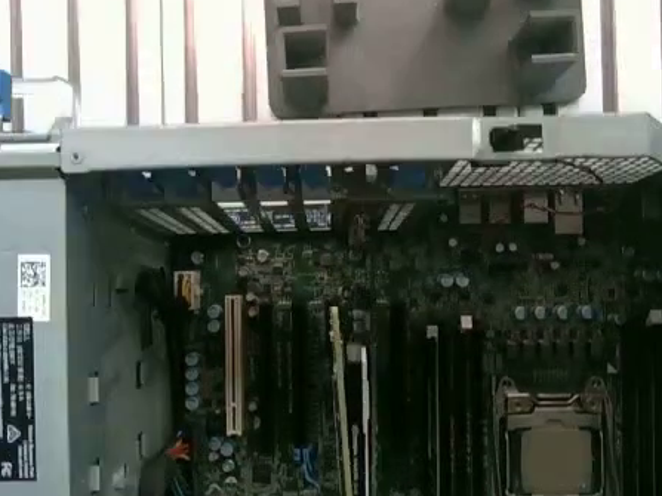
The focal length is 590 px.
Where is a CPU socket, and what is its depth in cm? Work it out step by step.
Position in the image: (553, 438)
Edge pixels: (495, 458), (615, 458)
Span in the image = 615 − 495 = 120 px
Physical span ≈ 7.5 cm
Depth = focal length × physical span / span in the image = 590 × 7.5 / 120 = 36.9 cm
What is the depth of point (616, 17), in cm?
38.5
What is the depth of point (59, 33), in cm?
39.3
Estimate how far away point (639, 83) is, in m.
0.38
